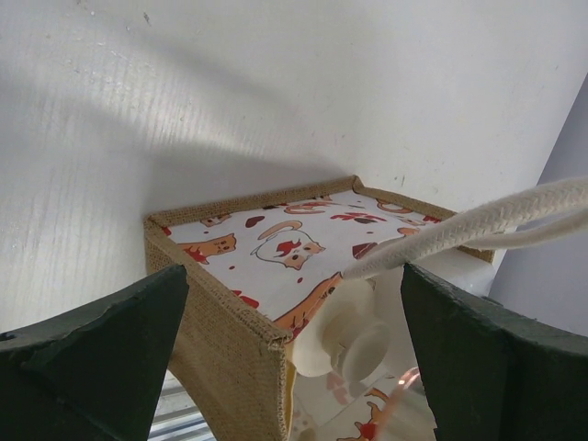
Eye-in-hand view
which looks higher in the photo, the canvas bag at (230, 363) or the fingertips the fingertips
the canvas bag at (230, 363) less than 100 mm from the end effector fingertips yes
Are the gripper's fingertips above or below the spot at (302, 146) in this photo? below
